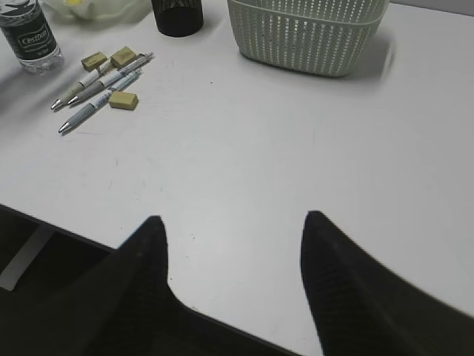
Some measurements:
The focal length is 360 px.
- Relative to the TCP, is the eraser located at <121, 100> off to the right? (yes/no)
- no
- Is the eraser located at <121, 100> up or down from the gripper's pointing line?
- down
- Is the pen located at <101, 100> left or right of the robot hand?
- left
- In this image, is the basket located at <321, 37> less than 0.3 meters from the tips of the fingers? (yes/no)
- no
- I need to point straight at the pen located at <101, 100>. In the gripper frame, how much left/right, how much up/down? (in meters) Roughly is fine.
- left by 0.17 meters, down by 0.05 meters
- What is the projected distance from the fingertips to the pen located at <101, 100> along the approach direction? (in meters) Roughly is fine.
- approximately 0.39 meters
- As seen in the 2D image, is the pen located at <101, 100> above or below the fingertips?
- above
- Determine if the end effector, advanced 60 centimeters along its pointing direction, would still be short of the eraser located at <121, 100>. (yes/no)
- no
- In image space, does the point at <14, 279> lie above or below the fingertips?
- below
